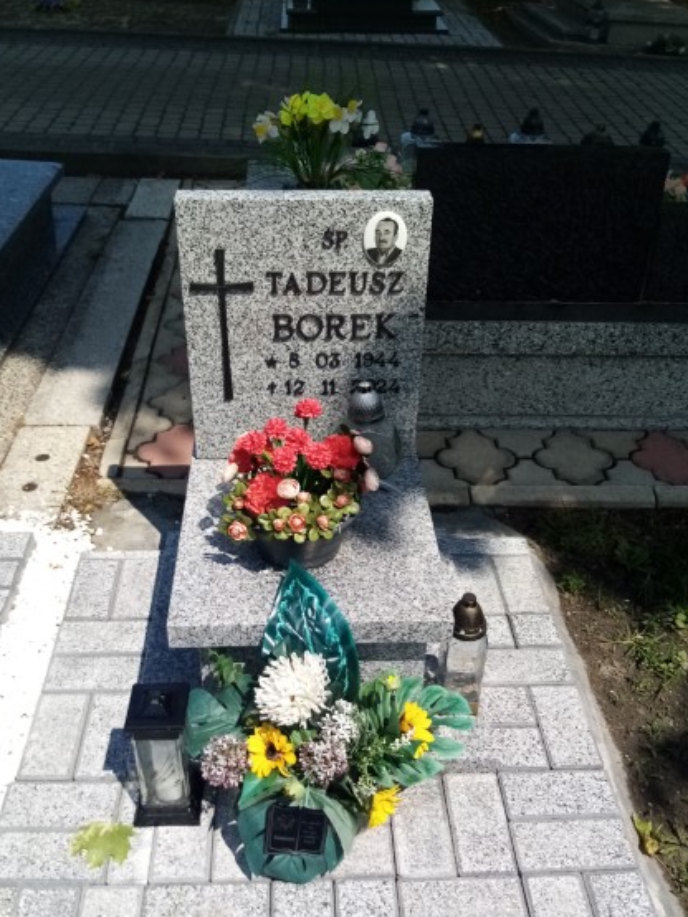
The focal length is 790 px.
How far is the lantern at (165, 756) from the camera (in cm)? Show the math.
Endpoints: (154, 683), (171, 825)
Physical span ~ 25.4 cm
Apparent span = sqrt((171 - 154)**2 + (825 - 683)**2) = 143 px
Depth = focal length * physical span / apparent span = 790 * 25.4 / 143 = 140.3 cm
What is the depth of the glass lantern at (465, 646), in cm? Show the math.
Endpoints: (465, 592), (475, 715)
Physical span ~ 24.2 cm
Apparent span = sqrt((475 - 465)**2 + (715 - 592)**2) = 123 px
Depth = focal length * physical span / apparent span = 790 * 24.2 / 123 = 155.4 cm
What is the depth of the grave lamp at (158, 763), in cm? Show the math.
Endpoints: (155, 683), (171, 825)
Physical span ~ 25.2 cm
Apparent span = sqrt((171 - 155)**2 + (825 - 683)**2) = 143 px
Depth = focal length * physical span / apparent span = 790 * 25.2 / 143 = 139.2 cm
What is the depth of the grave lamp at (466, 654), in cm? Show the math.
Endpoints: (467, 592), (475, 715)
Physical span ~ 24.3 cm
Apparent span = sqrt((475 - 467)**2 + (715 - 592)**2) = 123 px
Depth = focal length * physical span / apparent span = 790 * 24.3 / 123 = 156.1 cm
